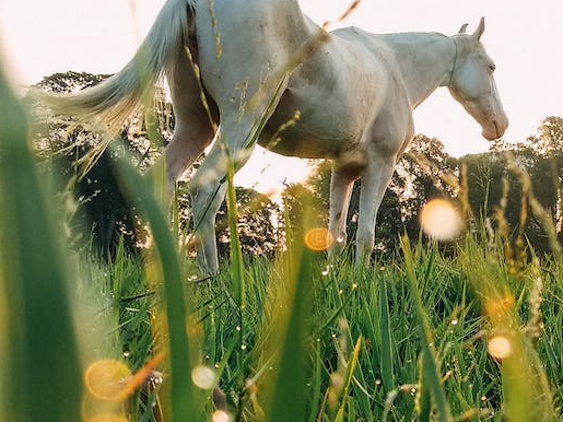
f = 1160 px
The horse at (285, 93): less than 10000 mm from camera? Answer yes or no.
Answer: Yes.
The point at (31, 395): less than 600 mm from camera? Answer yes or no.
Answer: No.
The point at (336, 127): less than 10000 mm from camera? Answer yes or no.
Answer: Yes.
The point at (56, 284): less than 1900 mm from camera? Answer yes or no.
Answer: Yes.
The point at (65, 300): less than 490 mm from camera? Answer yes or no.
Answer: No.
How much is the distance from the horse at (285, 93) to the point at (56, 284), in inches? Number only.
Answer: 141.1
